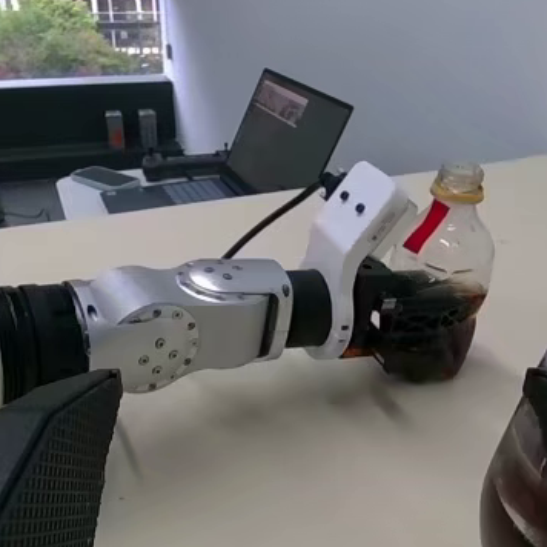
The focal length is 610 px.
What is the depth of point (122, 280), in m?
0.311
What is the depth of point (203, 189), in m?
1.029
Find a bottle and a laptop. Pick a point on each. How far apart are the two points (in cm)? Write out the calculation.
Bottle: pixel (447, 252), depth: about 38.7 cm
Laptop: pixel (291, 129), depth: about 94.5 cm
Gap across the image: about 27.6 cm
Depth gap = 94.5 - 38.7 = 55.8 cm
Total distance = sqrt(gap across the image^2 + depth gap^2) = sqrt(27.6^2 + 55.8^2) = 62.3 cm
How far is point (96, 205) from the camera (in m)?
1.010
